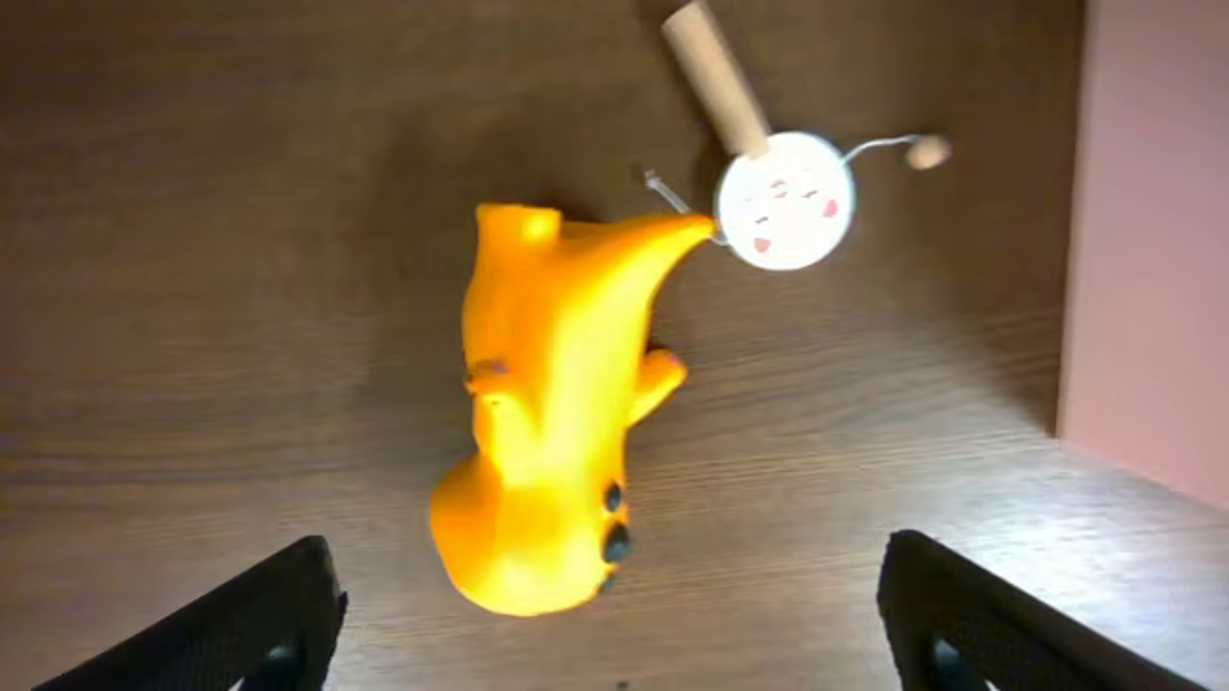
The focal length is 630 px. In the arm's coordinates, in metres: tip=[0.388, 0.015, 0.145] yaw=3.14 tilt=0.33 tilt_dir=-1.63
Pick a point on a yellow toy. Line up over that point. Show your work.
Yellow toy: at (565, 384)
Going straight down, the gripper lands at: (608, 417)
Error right in the image ≈ -0.012 m
Error up in the image ≈ 0.012 m
Image right, in the arm's axes = (cos(yaw), sin(yaw)) = (cos(3.14), sin(3.14)) = (-1.000, 0.002)
Image up, in the arm's axes = (-sin(yaw), cos(yaw)) = (-0.002, -1.000)
Move = error right · image right + error up · image up = -0.012 · (-1.000, 0.002) + 0.012 · (-0.002, -1.000) = (0.012, -0.012) m
Goal = tip + move = (0.388, 0.015) + (0.012, -0.012) = (0.400, 0.003) m
Length of the move = √(0.012² + (-0.012)²) = 0.017 m
Lined up already (within 0.02 m)? 0.017 < 0.02, so yes
